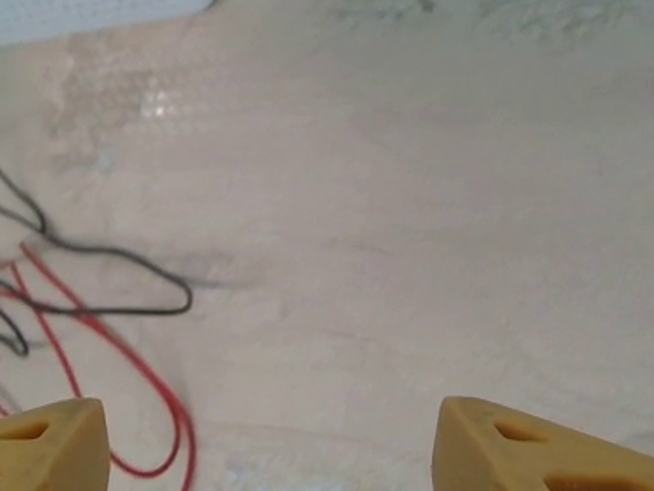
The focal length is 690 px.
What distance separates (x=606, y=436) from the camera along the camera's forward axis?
0.287m

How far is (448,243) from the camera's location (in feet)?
1.082

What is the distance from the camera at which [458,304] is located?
0.321m

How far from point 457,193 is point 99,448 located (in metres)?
0.266

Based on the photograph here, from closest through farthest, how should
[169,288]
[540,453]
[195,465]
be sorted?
[540,453], [195,465], [169,288]

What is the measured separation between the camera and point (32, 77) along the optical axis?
0.464 m

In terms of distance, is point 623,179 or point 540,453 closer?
point 540,453

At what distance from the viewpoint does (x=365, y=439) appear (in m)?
0.318

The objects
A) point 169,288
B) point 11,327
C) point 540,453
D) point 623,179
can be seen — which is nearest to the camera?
point 540,453

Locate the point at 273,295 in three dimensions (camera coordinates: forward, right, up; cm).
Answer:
(35.3, -2.8, -2.5)

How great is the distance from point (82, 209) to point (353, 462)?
0.224 meters

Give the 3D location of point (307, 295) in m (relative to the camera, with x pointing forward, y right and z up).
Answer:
(0.347, -0.010, -0.025)

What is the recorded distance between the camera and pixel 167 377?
361mm

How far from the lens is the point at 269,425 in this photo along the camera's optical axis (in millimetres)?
335

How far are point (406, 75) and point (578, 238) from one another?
122 mm

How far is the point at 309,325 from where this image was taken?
0.342 metres

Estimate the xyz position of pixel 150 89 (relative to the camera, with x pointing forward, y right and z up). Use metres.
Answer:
(0.422, -0.113, 0.099)

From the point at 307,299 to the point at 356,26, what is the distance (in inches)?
6.18

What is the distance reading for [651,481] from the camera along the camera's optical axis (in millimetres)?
75

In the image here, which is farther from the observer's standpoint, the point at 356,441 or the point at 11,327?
the point at 11,327

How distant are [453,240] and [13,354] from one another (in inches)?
10.46

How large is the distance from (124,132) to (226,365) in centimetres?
16.7

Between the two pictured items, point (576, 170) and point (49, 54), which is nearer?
point (576, 170)
